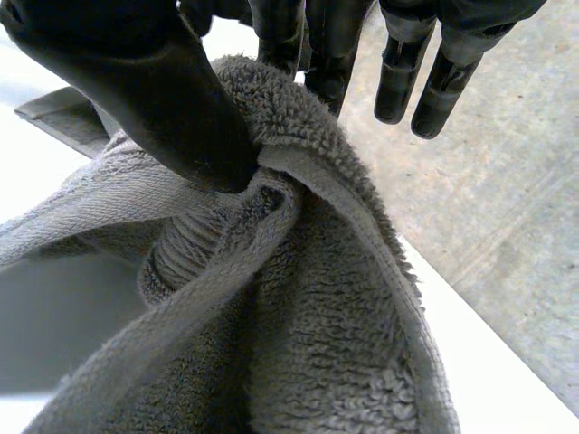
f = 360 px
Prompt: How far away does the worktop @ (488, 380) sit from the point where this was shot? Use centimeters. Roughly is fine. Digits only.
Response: 45

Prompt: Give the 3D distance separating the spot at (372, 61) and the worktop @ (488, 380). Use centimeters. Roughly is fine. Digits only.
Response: 70

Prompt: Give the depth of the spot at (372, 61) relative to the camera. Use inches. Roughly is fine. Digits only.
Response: 33

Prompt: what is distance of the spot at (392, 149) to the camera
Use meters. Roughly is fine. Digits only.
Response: 0.77

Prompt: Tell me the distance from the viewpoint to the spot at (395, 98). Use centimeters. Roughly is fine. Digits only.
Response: 17

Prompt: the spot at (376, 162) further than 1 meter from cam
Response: No

